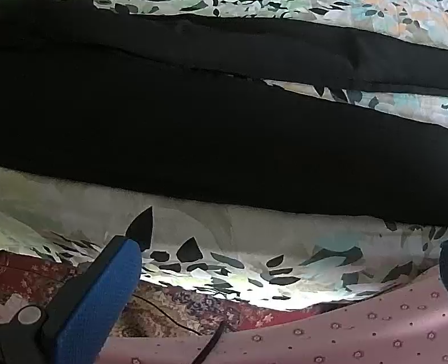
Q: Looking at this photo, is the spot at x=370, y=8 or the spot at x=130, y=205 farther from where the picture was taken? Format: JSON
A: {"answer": "spot at x=370, y=8"}
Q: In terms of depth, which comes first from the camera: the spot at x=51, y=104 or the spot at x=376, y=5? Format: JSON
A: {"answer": "spot at x=51, y=104"}
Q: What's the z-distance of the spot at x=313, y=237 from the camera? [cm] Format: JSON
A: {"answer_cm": 33.9}
